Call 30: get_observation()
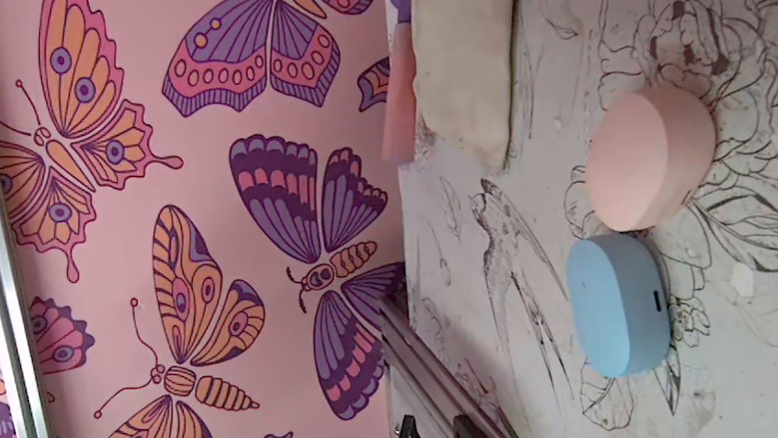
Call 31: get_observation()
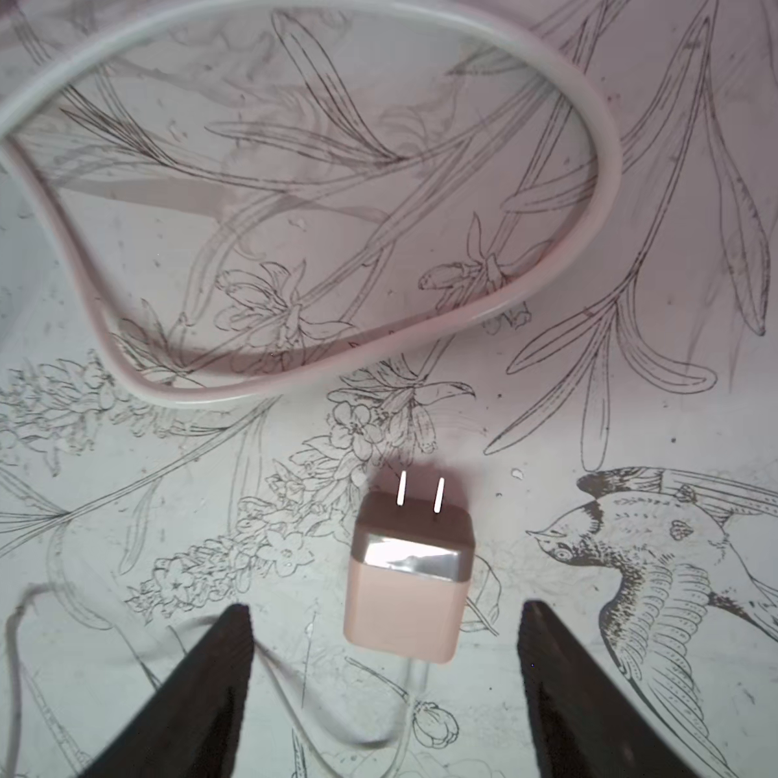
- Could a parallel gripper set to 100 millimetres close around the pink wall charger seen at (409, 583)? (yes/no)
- yes
